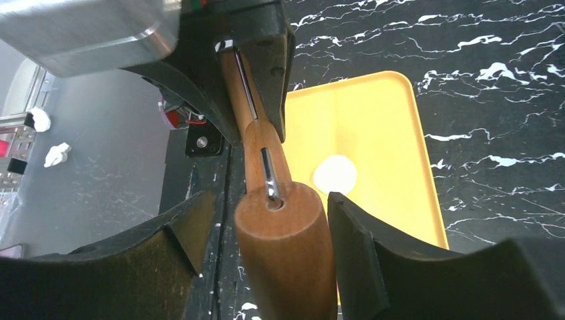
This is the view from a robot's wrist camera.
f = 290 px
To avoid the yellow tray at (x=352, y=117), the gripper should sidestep left.
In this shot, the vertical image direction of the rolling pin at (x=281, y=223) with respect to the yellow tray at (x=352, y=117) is down.
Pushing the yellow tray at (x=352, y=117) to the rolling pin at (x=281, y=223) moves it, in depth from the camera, closer
